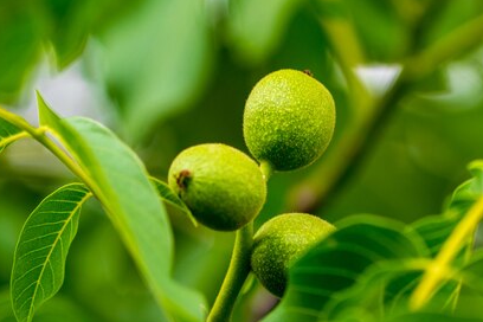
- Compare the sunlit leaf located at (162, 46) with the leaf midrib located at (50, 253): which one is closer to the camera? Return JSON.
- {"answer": "leaf midrib"}
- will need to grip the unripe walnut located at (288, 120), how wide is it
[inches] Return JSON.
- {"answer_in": 1.3}
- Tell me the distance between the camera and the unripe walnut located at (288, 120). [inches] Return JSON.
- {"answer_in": 20.4}
